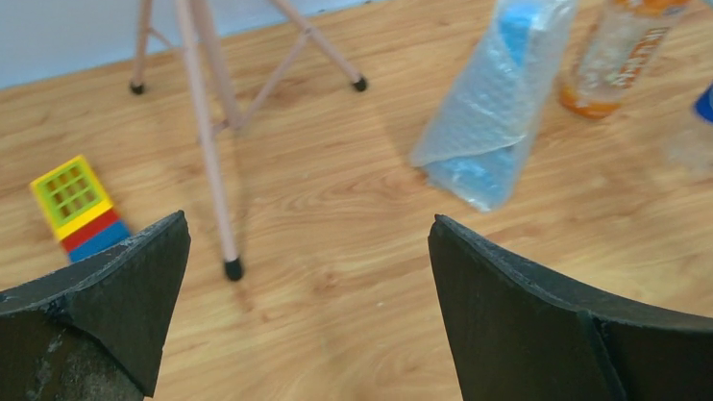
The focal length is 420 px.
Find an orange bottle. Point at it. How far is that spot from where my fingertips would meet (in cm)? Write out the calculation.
Where the fingertips would meet: at (309, 223), depth ≈ 14.9 cm
Orange bottle: at (628, 41), depth ≈ 43.1 cm
Forward = object depth − fingertip depth = 43.1 − 14.9 = 28.2 cm
Right of the fingertips ≈ 33.3 cm
Down from the fingertips ≈ -15.6 cm
Straight-line distance = √(forward² + right² + down²) = √(28.2² + 33.3² + (-15.6)²) = 46.3 cm
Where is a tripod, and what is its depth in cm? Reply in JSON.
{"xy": [197, 84], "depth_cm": 34.7}
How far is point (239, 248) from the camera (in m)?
0.459
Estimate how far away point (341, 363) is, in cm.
38.8
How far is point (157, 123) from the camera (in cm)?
56.6
